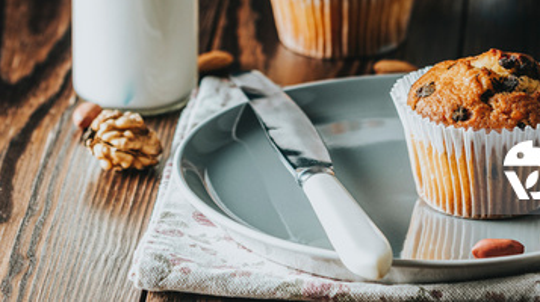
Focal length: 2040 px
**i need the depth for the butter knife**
74.7 cm

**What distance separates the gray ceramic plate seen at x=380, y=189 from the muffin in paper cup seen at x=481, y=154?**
4.9 cm

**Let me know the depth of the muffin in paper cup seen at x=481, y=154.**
74.3 cm

